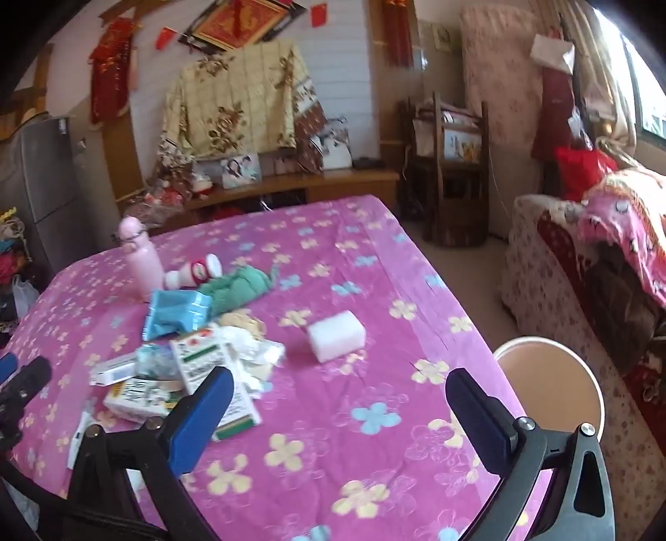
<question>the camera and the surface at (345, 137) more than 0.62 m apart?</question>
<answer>yes</answer>
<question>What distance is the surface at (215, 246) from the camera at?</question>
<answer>Roughly 59 cm from the viewpoint.</answer>
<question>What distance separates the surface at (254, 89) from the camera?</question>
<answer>Around 112 cm.</answer>
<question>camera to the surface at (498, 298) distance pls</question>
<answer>Roughly 102 cm from the viewpoint.</answer>
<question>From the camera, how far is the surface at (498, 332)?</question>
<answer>The surface at (498, 332) sits about 85 cm away.</answer>
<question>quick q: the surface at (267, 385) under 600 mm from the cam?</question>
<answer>yes</answer>
